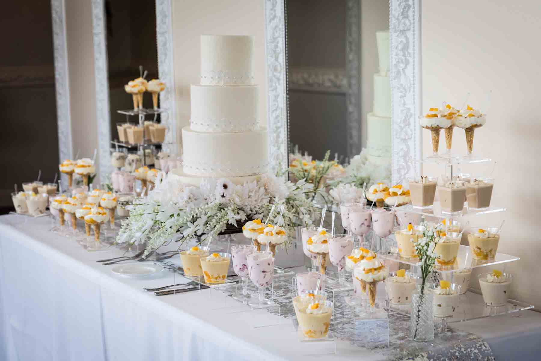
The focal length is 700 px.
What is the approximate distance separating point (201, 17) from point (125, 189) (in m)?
1.33

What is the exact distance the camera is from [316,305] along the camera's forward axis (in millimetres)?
2152

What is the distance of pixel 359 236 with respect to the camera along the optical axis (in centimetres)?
280

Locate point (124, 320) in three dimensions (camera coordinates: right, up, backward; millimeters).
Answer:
(-604, -577, -2893)

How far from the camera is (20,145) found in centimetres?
673

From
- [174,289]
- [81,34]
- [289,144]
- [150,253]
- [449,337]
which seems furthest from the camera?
[81,34]

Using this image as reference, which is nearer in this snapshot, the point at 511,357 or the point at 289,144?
the point at 511,357

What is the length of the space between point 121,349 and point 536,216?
1737 millimetres

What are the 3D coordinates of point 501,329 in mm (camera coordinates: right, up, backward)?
(785, -506, -2381)

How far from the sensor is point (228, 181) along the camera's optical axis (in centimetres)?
315

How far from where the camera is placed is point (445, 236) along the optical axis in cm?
240

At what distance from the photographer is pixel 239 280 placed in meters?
2.80

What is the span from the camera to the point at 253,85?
10.7 ft

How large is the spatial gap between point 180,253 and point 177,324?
0.48 metres

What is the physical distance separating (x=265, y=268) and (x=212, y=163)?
90 centimetres

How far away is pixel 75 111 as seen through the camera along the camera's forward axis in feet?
21.0

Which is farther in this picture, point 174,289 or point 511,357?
point 174,289

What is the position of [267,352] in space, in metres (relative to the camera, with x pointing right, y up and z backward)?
(-0.01, -0.53, -2.15)

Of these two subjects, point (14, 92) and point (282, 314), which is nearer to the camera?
point (282, 314)

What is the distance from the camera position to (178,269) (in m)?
3.10

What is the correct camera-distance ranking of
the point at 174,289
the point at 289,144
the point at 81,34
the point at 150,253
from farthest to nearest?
1. the point at 81,34
2. the point at 289,144
3. the point at 150,253
4. the point at 174,289

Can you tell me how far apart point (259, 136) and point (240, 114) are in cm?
14

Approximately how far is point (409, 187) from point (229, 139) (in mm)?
981
